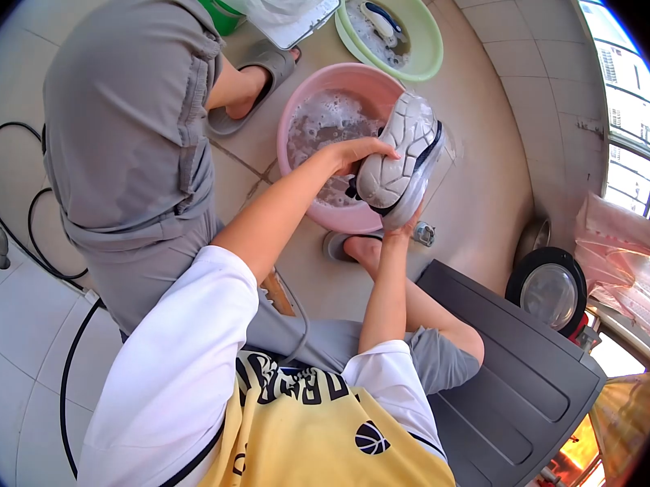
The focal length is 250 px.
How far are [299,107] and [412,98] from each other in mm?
244

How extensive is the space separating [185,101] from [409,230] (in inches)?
17.52

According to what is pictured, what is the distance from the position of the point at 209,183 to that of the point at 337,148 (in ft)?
0.728

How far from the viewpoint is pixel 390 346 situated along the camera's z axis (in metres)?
0.325

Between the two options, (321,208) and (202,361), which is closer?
(202,361)

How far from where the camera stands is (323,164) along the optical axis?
32.9 cm

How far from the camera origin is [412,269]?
2.976ft

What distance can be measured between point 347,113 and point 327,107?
0.056 m

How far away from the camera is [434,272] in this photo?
895 mm

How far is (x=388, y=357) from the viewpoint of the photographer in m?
0.304

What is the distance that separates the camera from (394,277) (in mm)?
417

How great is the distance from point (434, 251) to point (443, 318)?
0.533m

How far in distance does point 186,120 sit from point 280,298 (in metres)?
0.366

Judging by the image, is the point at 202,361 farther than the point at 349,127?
No

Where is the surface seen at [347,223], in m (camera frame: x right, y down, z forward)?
(0.057, -0.052, 0.628)

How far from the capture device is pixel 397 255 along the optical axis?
1.472 feet

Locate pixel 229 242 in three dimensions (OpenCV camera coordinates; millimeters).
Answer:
(-88, -1, 219)

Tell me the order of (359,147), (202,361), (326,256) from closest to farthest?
(202,361), (359,147), (326,256)

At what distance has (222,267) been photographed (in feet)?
0.617

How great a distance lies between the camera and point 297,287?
2.260 ft

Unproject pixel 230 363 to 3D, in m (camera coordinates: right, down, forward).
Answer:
(-0.065, 0.084, 0.150)

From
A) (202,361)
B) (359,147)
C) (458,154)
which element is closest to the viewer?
(202,361)
